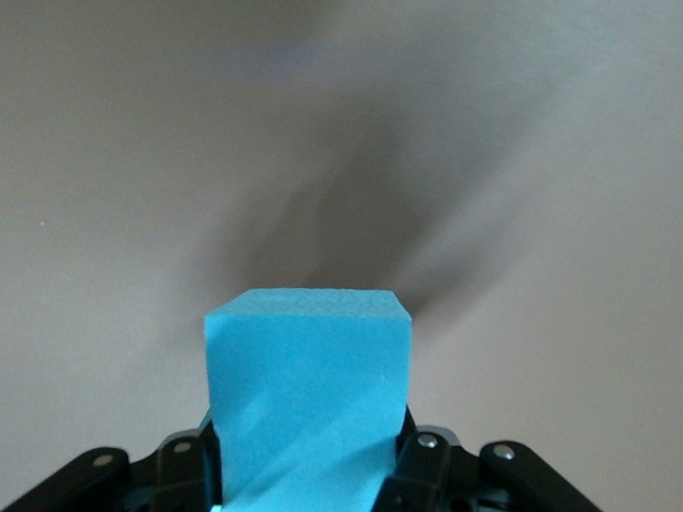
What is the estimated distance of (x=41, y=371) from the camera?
20.0cm

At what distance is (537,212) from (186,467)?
0.592ft

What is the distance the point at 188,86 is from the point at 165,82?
0.034 feet

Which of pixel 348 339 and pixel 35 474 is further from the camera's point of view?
pixel 35 474

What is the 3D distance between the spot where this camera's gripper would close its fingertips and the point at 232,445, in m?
0.048

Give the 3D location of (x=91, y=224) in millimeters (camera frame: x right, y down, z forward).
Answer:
(-119, -16, 194)

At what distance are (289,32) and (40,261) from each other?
160 mm

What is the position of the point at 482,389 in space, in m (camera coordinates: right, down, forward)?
(0.070, 0.067, 0.208)

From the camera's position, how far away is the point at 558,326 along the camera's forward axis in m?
0.205

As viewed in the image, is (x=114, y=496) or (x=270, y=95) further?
(x=270, y=95)

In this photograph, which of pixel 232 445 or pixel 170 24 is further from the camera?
pixel 170 24

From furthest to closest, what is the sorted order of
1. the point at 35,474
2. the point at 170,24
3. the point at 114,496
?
the point at 35,474
the point at 170,24
the point at 114,496

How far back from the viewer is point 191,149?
19.1 cm

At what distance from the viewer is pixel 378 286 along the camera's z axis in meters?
0.200

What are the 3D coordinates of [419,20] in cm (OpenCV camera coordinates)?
(3.5, -10.9, 18.8)

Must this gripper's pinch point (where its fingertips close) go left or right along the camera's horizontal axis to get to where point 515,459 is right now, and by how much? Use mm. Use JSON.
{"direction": "right", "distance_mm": 55}

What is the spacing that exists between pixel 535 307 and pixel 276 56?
173 millimetres

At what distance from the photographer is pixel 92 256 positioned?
195 millimetres

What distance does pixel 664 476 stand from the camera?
0.216 metres

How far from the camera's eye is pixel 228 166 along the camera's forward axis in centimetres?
19.3

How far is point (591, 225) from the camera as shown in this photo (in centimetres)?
20.0

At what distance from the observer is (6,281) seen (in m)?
0.195

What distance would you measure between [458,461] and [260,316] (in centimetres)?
6.6

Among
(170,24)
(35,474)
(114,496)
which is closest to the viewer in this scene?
(114,496)

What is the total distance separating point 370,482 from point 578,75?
0.648 ft

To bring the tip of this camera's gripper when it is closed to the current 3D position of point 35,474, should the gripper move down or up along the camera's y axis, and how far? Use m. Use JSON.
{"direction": "down", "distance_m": 0.049}

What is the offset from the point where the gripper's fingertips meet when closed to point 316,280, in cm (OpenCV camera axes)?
(-0.2, -4.9, 3.5)
